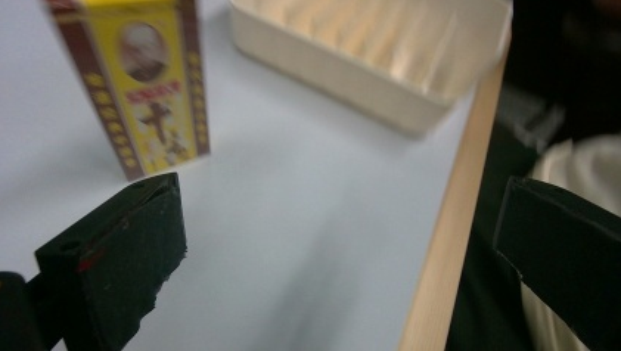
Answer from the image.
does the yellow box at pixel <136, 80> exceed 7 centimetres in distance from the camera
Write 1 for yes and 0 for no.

1

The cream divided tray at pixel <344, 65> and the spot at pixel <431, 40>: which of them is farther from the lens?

spot at pixel <431, 40>

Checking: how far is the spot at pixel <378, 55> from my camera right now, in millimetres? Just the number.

357

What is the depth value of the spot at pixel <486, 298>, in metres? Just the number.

0.249

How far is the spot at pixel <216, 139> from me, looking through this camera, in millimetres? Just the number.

250

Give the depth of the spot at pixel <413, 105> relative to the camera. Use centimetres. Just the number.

26.0

